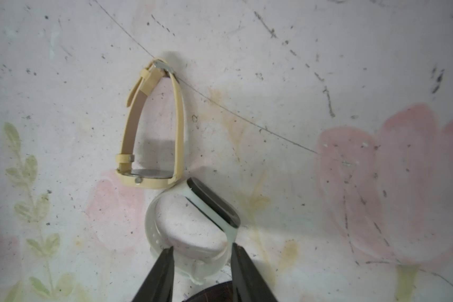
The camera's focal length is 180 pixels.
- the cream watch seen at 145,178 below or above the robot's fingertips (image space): above
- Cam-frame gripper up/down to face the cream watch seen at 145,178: up
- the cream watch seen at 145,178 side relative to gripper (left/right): left
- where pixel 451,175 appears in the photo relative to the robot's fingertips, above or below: above
